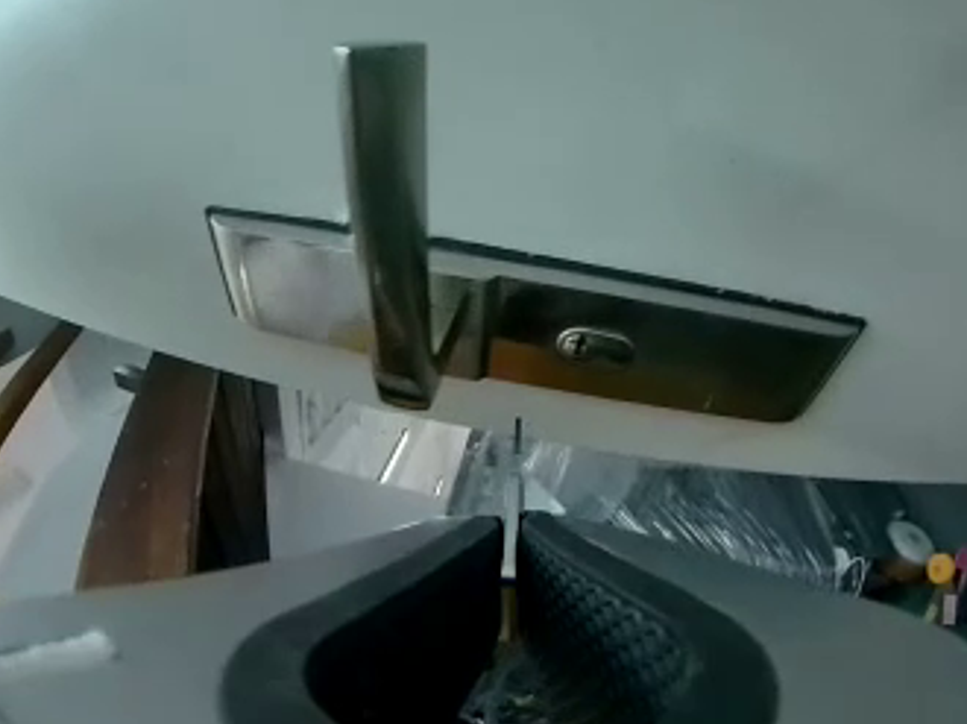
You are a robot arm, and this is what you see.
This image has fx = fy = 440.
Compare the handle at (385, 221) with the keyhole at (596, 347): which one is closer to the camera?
That's the handle.
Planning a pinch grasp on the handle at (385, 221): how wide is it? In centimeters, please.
I'd put it at 2 cm.
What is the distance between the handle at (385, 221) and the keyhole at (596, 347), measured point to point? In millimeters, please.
About 113 mm.
